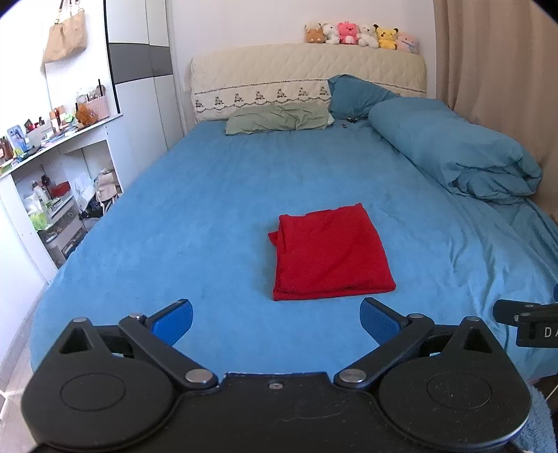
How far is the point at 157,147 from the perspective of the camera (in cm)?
142.1

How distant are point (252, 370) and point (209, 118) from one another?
1.814 m

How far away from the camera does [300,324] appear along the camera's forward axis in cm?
39.5

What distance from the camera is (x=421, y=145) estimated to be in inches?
31.81

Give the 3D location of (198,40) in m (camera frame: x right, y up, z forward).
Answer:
(-0.591, 1.497, 1.417)

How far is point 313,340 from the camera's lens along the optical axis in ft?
1.217

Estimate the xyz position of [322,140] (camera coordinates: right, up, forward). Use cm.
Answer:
(21.5, 50.3, 119.5)

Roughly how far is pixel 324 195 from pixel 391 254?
0.296m

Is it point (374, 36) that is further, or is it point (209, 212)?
point (374, 36)

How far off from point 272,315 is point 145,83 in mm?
1578

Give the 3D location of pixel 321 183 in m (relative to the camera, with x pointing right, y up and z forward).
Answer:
(0.136, 0.189, 0.805)

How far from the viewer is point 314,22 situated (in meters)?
1.286

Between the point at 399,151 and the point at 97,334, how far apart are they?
1.192 metres

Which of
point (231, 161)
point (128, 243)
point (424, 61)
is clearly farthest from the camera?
point (424, 61)

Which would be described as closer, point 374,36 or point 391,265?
point 391,265

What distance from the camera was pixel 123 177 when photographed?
108.6 cm

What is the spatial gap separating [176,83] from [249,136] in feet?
3.096

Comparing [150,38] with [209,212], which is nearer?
[209,212]

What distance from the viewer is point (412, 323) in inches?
3.44

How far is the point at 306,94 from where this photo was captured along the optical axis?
1.580m

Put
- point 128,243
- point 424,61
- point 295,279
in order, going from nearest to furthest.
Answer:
point 295,279, point 128,243, point 424,61

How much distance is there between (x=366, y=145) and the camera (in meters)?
1.118

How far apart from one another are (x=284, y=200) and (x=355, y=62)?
1430mm
